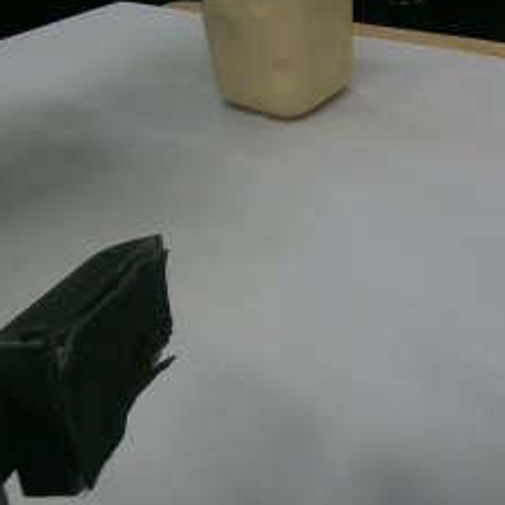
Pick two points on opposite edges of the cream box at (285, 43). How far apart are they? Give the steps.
Physical size ≈ 9.9 cm
Edges: (208, 43), (351, 43)
Size in the image = 351 - 208 = 143 px
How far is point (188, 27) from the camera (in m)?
0.532
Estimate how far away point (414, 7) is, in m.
1.759
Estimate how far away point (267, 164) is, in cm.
29.7
